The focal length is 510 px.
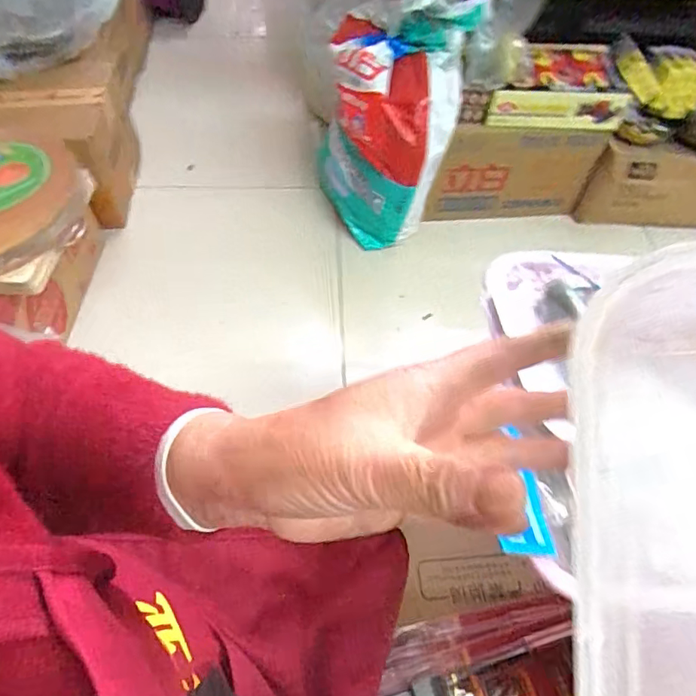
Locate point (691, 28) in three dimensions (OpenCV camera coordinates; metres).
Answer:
(0.916, -0.849, 1.417)

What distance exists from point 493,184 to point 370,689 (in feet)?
3.725

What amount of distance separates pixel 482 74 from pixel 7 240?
94.9cm

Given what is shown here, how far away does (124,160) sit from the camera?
120.2 cm

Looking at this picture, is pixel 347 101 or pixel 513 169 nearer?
pixel 347 101

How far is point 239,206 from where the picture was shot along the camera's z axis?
1.382m

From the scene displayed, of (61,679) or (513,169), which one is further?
(513,169)

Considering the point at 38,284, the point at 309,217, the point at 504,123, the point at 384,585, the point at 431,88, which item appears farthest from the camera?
the point at 309,217

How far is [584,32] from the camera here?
1.264m

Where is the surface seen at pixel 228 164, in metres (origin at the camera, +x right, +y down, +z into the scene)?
(-0.314, -0.479, 1.371)

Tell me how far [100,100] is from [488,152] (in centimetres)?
86.8

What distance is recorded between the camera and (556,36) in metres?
1.247

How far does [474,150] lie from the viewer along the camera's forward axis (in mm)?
1216

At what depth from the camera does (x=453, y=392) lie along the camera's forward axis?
19.5 cm

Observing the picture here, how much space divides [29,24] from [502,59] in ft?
3.131

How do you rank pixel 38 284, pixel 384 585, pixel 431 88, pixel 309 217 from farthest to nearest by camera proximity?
pixel 309 217 > pixel 431 88 > pixel 38 284 > pixel 384 585

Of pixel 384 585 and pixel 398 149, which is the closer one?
pixel 384 585

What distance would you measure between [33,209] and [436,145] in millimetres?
765

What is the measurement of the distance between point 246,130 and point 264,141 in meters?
0.054

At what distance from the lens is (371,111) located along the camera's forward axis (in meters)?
1.046

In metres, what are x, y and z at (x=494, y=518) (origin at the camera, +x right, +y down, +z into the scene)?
(0.041, 0.048, 0.144)

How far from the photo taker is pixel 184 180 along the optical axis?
1.340 meters

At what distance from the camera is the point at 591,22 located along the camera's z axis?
4.051ft
